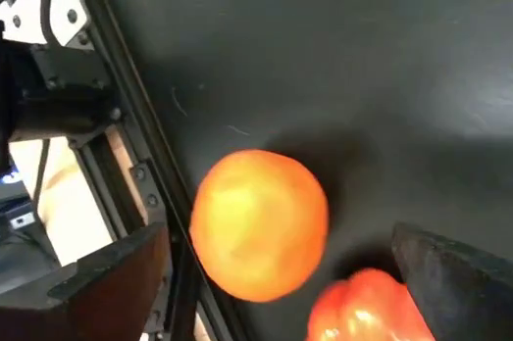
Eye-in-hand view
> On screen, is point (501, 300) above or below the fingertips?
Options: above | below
below
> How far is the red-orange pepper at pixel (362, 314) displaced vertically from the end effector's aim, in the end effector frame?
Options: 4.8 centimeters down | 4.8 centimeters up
4.8 centimeters down
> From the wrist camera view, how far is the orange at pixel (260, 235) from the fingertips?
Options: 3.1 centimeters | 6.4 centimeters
3.1 centimeters
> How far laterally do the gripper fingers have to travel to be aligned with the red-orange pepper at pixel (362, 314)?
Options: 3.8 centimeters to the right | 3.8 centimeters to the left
3.8 centimeters to the right
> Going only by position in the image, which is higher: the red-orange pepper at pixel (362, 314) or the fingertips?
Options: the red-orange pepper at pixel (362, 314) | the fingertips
the fingertips
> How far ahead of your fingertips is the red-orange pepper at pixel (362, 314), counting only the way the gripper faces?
1.5 centimeters
